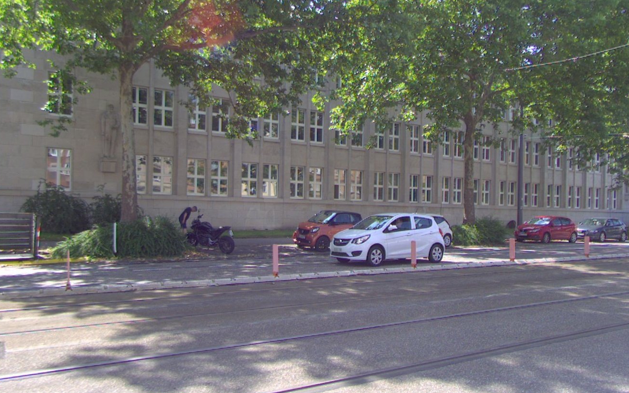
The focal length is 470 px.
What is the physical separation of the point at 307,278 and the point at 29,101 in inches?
730

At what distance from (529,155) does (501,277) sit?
35.6 meters

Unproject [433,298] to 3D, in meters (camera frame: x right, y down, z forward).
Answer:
(2.01, 1.67, 8.08)

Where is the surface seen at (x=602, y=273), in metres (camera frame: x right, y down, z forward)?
(6.92, 1.80, 11.73)

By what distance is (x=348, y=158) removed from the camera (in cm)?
3208

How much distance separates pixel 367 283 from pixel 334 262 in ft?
11.9

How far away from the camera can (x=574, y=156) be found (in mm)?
40245

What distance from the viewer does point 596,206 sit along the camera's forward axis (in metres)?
48.3

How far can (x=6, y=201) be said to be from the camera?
21039 mm

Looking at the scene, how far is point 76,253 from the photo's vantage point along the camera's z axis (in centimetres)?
1368

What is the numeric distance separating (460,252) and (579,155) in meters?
29.0

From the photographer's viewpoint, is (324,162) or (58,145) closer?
(58,145)

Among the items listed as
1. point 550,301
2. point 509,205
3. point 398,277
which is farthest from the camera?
point 509,205

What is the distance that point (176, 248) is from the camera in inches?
603

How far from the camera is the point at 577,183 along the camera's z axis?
155 feet

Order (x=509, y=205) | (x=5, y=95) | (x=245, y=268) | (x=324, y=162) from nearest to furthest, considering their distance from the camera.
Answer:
(x=245, y=268)
(x=5, y=95)
(x=324, y=162)
(x=509, y=205)

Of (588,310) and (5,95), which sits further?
(5,95)

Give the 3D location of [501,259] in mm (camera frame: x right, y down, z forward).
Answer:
(5533, 1803, 14293)

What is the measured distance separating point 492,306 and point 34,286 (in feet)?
27.2

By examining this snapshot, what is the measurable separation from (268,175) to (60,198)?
1222cm

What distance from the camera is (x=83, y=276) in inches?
397

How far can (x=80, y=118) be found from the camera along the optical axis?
74.9 ft

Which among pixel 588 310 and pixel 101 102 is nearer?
pixel 588 310
